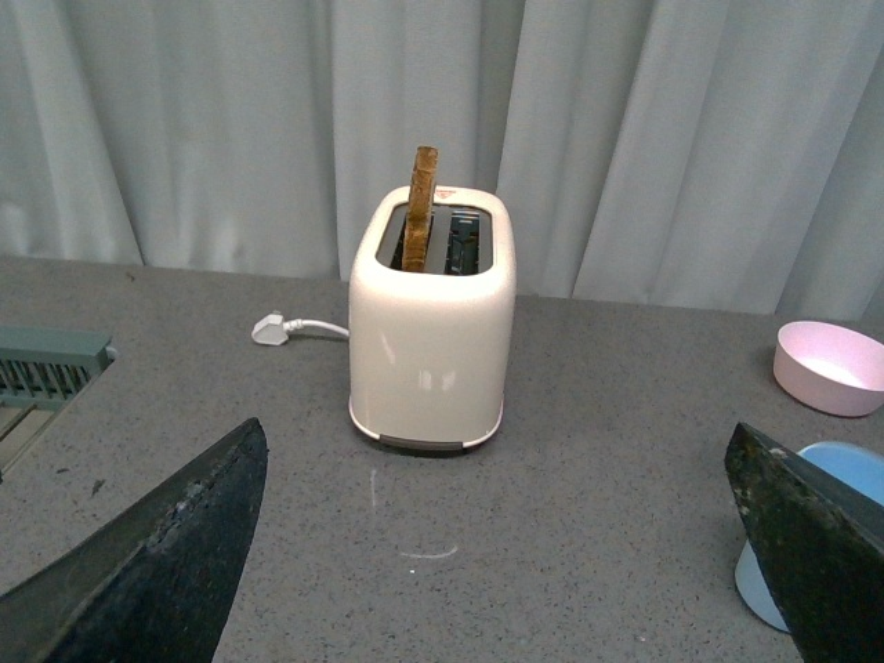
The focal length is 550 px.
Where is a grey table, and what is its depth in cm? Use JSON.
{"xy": [622, 428], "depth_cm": 51.9}
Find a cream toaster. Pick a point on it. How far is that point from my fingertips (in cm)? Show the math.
Where the fingertips would meet: pixel (497, 439), depth ≈ 10.2 cm
Cream toaster: pixel (427, 333), depth ≈ 40.4 cm
Forward = object depth - fingertip depth = 40.4 - 10.2 = 30.2 cm
Right of the fingertips ≈ -2.0 cm
Down from the fingertips ≈ -2.3 cm
Straight-line distance = sqrt(forward^2 + right^2 + down^2) = sqrt(30.2^2 + (-2.0)^2 + (-2.3)^2) = 30.4 cm
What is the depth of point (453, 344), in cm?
40.9
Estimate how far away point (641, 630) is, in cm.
36.0
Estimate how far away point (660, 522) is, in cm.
43.2
